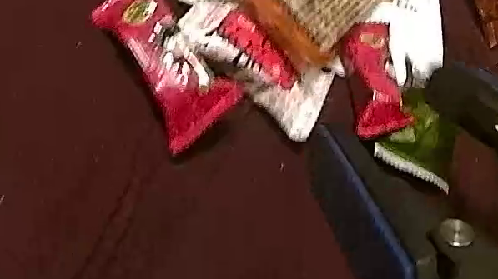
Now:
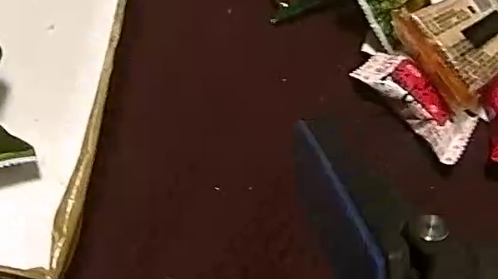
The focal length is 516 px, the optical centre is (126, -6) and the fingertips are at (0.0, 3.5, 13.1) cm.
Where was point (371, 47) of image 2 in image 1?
out of view
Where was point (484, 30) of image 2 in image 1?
out of view
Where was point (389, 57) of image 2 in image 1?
[213, 6]
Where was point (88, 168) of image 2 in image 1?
out of view
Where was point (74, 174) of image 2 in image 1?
out of view
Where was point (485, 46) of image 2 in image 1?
out of view
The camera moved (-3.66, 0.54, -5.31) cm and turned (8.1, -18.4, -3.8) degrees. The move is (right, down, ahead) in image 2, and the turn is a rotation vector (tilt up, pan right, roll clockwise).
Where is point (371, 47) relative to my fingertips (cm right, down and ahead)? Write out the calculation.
Same point in image 1: out of view, so can't triangulate
Estimated depth ≈ 26.0 cm
Right of the camera ≈ 13.5 cm
Down from the camera ≈ 2.9 cm
From the fingertips = (right, down, depth) - fingertips = (13.5, 2.9, 26.0) - (0.0, 3.5, 13.1) = (13.5, -0.6, 12.9) cm
Between the fingers? no
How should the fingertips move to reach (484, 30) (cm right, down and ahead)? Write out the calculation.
Same point in image 1: out of view, so can't triangulate
Estimated depth ≈ 23.6 cm
Right of the camera ≈ 19.9 cm
Down from the camera ≈ 2.0 cm
From the fingertips = (right, down, depth) - fingertips = (19.9, 2.0, 23.6) - (0.0, 3.5, 13.1) = (19.9, -1.5, 10.5) cm
Between the fingers? no
